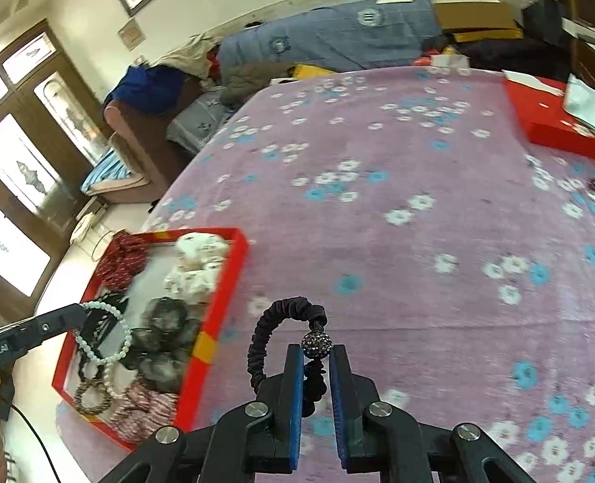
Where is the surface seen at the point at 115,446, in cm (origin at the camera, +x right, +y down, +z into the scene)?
(-21.2, 22.0, 21.5)

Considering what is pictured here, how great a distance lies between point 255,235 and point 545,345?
32.6 centimetres

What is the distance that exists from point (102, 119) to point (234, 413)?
4054 millimetres

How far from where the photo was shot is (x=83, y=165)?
271.0 cm

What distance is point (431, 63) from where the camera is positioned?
0.89m

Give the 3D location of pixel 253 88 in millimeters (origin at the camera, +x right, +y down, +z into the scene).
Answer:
(-272, -939, 1577)

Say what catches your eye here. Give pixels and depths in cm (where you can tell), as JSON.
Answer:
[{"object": "purple floral bedspread", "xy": [435, 245], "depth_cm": 25.6}, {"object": "tray", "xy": [228, 278], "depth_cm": 29.4}, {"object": "red flat box", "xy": [567, 128]}, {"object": "black fabric hair tie", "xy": [270, 325]}]

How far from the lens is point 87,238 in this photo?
219.1 centimetres

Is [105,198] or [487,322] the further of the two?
[105,198]

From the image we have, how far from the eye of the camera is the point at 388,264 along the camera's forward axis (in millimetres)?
260

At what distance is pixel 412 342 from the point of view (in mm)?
207

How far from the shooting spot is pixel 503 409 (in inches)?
5.72

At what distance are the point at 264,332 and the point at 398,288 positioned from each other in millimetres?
146

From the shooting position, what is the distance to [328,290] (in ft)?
0.87

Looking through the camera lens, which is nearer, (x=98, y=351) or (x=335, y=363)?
(x=335, y=363)

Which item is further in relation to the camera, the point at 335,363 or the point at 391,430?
the point at 335,363

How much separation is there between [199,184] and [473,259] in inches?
16.80

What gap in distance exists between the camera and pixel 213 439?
5.9 centimetres
